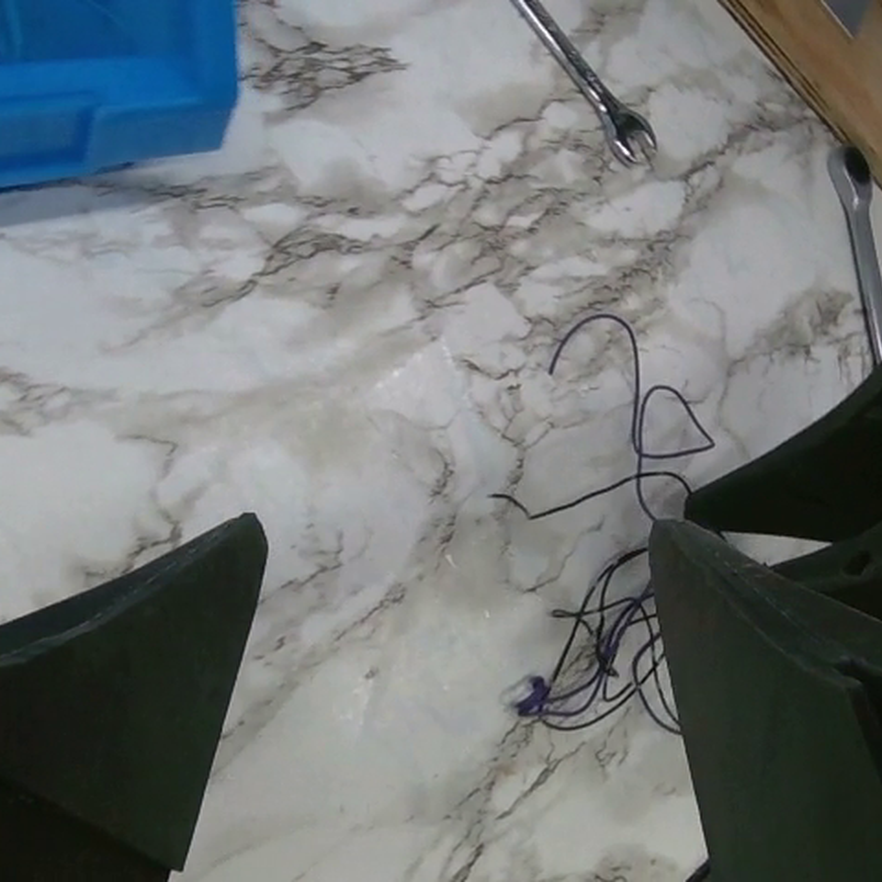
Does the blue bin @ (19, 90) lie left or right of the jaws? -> That's left.
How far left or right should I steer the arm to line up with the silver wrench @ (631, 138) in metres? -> Close to 0.079 m right.
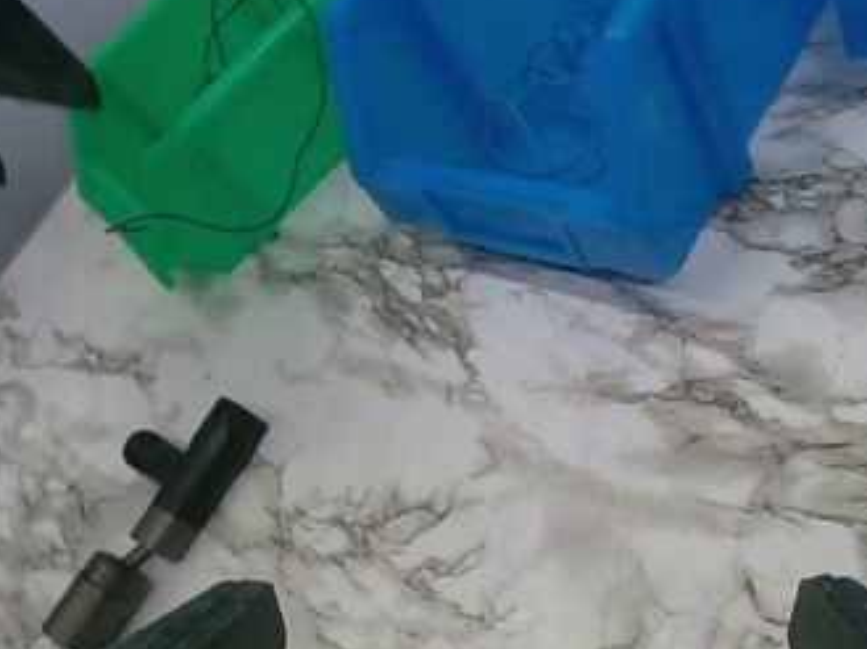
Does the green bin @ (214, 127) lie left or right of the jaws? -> That's left.
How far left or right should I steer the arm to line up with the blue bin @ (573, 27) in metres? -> Close to 0.008 m right.
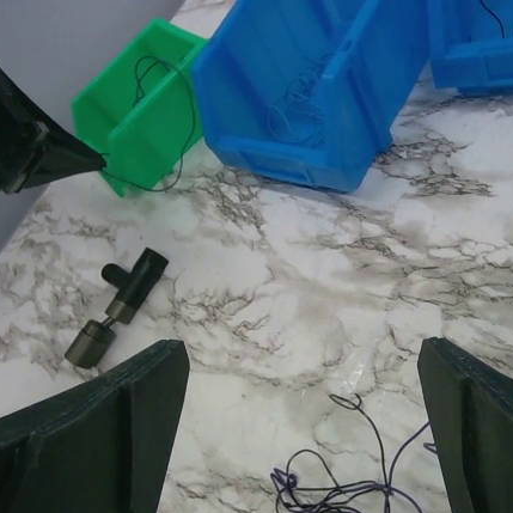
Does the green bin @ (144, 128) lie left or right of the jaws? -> That's left.
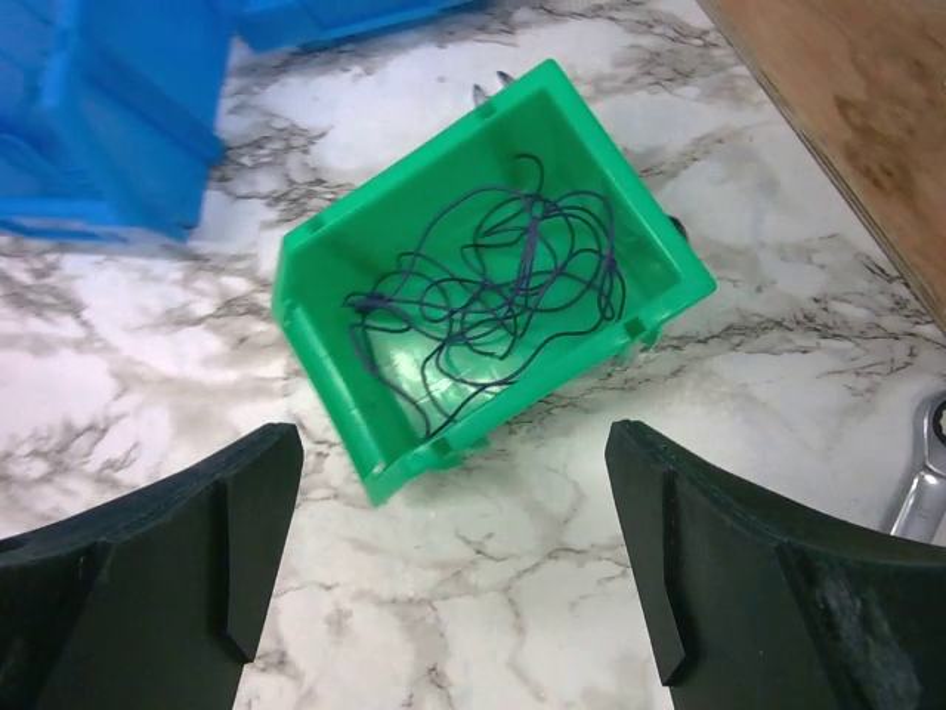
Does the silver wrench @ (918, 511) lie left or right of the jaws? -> That's right.
